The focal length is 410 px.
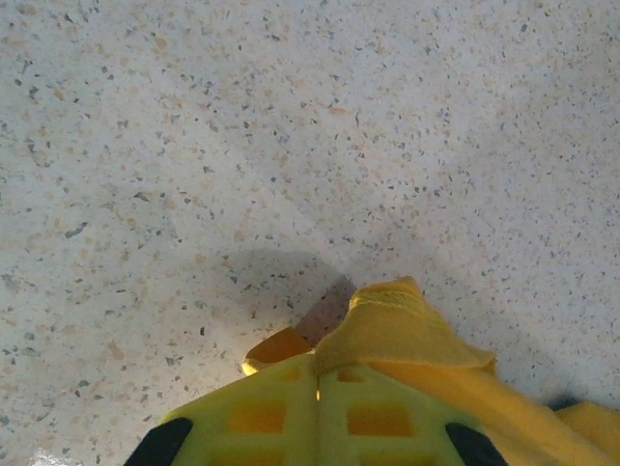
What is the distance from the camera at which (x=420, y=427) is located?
0.062m

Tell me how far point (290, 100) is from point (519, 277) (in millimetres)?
161

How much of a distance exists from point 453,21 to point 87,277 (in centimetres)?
20.1

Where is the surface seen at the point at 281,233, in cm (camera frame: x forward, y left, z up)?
(16.8, 1.2, 0.0)

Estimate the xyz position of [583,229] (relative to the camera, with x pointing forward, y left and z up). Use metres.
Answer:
(0.246, -0.169, 0.002)

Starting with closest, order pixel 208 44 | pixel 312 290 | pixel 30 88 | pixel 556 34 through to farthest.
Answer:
pixel 30 88 < pixel 208 44 < pixel 312 290 < pixel 556 34

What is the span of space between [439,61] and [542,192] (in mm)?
99

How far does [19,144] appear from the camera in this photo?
0.429ft

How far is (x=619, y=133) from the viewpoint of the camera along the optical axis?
0.256 meters

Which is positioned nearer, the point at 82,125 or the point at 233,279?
the point at 82,125

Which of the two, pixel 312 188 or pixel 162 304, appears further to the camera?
pixel 312 188

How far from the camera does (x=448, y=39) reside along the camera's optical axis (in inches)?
7.81

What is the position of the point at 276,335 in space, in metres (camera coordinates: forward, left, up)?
(0.168, 0.014, -0.043)

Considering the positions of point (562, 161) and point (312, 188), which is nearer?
point (312, 188)

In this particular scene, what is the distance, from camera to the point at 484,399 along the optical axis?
0.187m

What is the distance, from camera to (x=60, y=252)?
0.137 meters

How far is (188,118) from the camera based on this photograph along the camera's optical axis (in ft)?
0.497

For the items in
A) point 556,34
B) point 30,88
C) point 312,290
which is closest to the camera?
point 30,88

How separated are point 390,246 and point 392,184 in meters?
0.029

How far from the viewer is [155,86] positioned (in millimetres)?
146

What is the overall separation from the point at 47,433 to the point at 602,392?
31.0 cm

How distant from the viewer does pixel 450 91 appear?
20.0 centimetres
